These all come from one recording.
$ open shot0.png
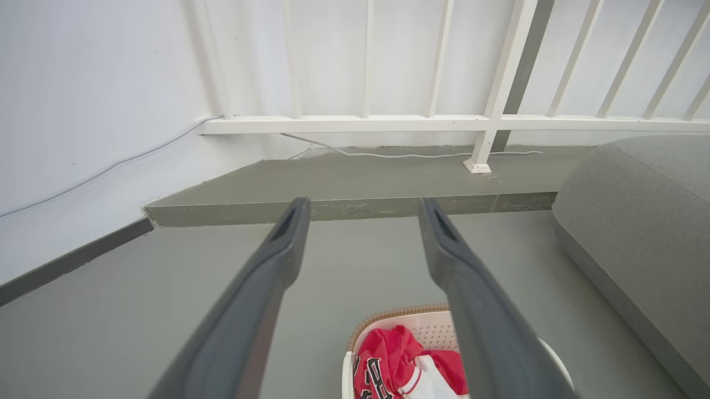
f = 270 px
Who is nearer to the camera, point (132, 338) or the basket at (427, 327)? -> Going with the basket at (427, 327).
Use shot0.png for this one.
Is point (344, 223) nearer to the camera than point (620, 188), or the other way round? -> Point (620, 188) is nearer.
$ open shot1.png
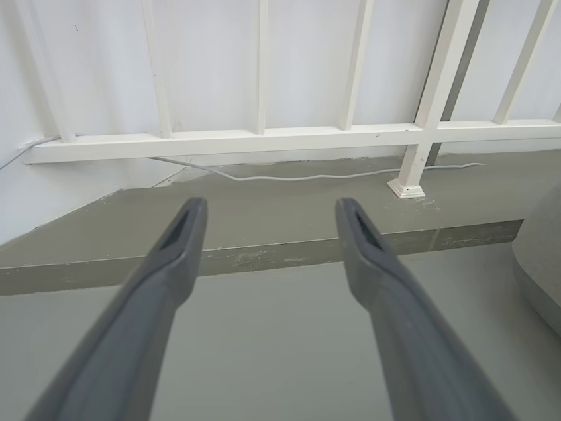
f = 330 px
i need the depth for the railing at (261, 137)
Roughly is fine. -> Roughly 671 mm from the viewpoint.
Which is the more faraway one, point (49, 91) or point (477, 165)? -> point (477, 165)
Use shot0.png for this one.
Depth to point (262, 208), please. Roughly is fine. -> Depth: 765 mm.
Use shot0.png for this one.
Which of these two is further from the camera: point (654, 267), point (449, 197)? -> That would be point (449, 197).
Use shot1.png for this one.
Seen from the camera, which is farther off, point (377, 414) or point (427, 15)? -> Point (427, 15) is the farther one.
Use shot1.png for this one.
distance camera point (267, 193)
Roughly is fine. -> Depth: 831 mm.
